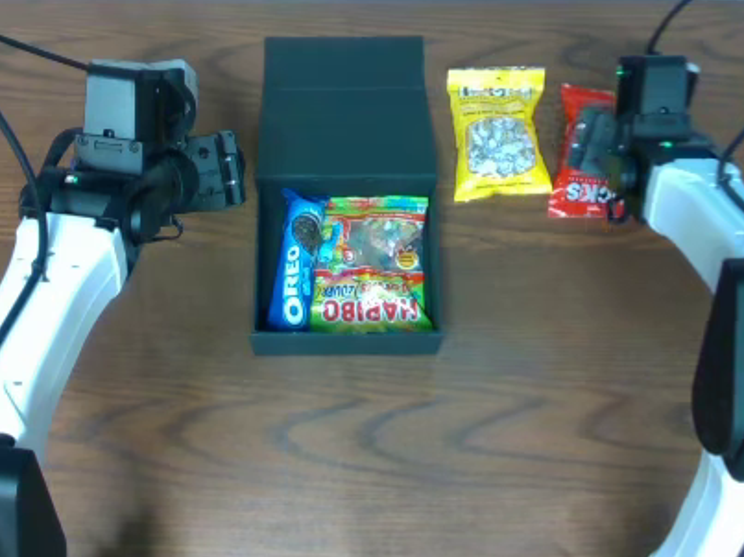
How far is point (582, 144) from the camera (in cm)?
89.7
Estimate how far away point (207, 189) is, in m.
0.739
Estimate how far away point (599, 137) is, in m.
0.871
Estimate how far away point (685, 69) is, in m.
0.724
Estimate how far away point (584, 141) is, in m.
0.896
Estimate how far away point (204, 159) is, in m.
0.731
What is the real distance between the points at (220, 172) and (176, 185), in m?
0.052
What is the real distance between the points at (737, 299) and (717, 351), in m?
0.043
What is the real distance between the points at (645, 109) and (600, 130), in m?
0.130
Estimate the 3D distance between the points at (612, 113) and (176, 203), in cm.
45.5
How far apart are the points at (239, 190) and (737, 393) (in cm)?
44.2
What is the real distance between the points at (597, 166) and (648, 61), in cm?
16.5
